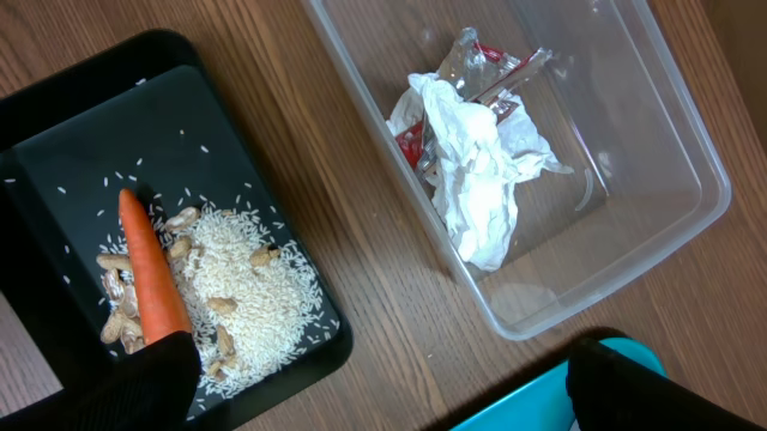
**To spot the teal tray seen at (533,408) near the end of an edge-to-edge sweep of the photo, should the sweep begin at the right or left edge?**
Left

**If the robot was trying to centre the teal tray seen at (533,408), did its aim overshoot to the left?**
Yes

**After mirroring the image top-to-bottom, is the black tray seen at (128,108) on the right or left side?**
Left

